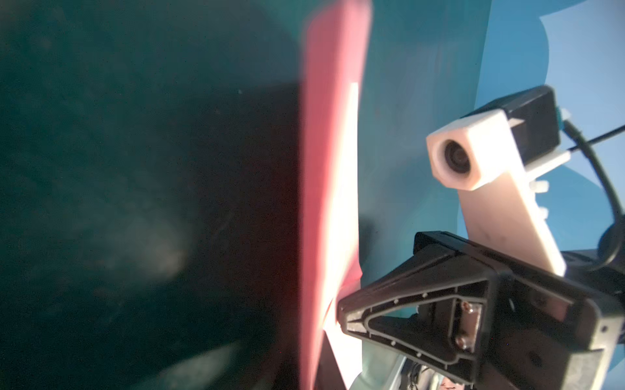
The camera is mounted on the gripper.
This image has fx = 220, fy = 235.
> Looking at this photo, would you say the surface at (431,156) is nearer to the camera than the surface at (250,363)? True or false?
False.
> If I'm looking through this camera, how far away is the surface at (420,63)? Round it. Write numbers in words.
Seventeen centimetres.
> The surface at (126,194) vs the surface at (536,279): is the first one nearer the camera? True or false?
True.
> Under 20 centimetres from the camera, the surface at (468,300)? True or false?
True.
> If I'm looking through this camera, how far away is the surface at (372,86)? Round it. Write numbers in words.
Twelve centimetres.
